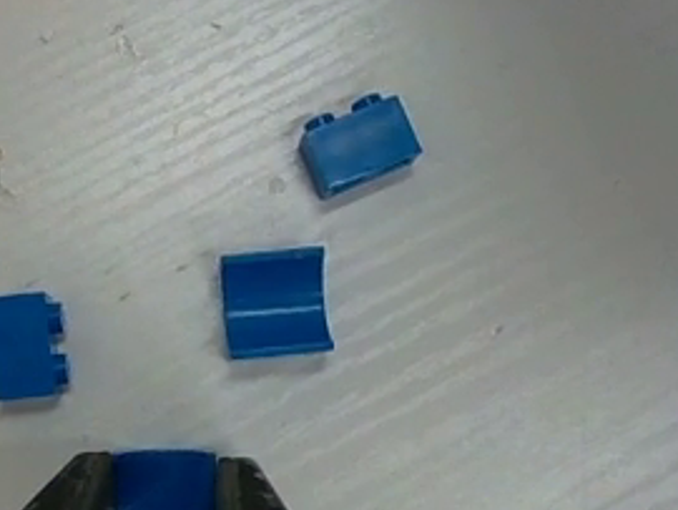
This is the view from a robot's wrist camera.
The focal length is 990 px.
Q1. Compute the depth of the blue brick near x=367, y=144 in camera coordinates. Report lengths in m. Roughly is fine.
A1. That's 0.15 metres.

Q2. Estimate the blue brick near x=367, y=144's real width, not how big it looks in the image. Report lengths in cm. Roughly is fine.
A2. Around 1 centimetre across.

